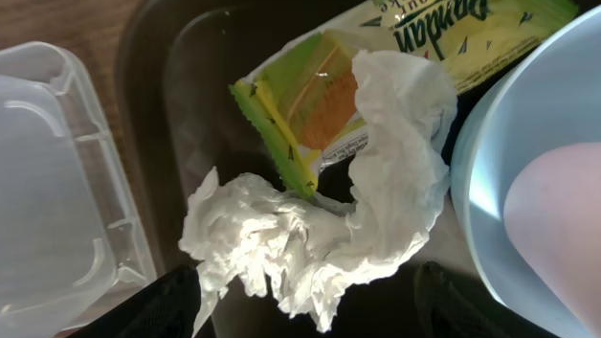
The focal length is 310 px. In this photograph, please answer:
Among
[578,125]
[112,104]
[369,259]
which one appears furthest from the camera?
[112,104]

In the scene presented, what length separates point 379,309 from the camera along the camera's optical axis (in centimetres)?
15.7

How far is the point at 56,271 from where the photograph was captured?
171 mm

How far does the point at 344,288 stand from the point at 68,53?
0.168 metres

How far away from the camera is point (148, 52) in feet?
0.479

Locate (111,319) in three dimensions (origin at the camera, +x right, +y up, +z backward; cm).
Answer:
(-3.8, -3.0, -6.2)

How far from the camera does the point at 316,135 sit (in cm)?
13.3

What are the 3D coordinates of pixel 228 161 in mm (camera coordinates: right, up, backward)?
(-35, 4, -153)

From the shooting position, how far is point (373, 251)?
0.109m

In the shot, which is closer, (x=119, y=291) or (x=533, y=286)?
(x=533, y=286)

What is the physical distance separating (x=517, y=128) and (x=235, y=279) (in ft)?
0.493

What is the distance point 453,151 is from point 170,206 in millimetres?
138

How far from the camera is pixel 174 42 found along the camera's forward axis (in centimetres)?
14.7

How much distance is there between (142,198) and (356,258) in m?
0.112

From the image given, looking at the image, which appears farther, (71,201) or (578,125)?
(71,201)

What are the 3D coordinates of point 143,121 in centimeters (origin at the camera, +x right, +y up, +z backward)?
(-7.7, 2.3, -15.2)

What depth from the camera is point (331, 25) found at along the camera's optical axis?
0.133m

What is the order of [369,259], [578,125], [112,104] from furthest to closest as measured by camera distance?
1. [112,104]
2. [578,125]
3. [369,259]

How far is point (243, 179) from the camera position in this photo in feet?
0.457

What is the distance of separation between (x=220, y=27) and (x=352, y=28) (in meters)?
0.061

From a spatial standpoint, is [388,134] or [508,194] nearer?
[388,134]

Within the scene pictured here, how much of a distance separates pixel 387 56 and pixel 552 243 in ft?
0.277

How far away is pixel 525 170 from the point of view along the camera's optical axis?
130 millimetres
